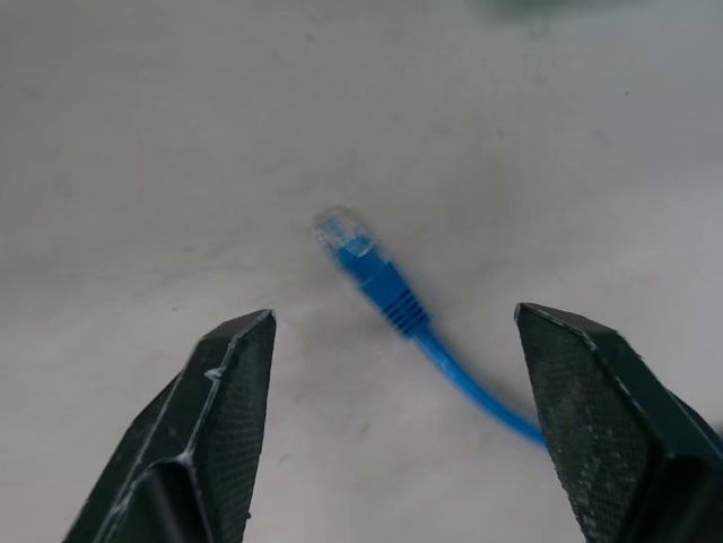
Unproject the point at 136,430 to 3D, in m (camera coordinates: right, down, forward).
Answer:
(-0.033, 0.024, 0.067)

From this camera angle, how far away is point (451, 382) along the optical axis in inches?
5.00

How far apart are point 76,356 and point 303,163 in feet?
0.25

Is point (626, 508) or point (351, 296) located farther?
point (351, 296)

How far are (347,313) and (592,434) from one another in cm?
6.7

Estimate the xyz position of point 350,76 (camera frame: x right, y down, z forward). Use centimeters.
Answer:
(-0.1, -5.5, 12.6)

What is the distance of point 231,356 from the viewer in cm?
7.2

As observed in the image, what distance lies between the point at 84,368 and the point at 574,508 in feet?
0.36

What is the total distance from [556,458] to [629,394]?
1.03 inches

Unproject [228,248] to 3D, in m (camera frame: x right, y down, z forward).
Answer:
(-0.034, -0.006, 0.119)

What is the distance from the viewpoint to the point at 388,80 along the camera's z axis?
5.05 inches

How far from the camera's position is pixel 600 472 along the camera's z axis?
6.9cm

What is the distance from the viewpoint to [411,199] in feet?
0.42

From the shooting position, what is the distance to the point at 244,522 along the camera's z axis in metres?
0.08

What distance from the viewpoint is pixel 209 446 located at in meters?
0.06

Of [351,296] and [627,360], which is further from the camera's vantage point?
[351,296]

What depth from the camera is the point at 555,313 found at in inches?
3.44

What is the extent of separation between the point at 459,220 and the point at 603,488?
7.9cm

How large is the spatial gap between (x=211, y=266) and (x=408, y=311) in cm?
5.5

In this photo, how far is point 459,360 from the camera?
0.13 m

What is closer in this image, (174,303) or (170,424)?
(170,424)
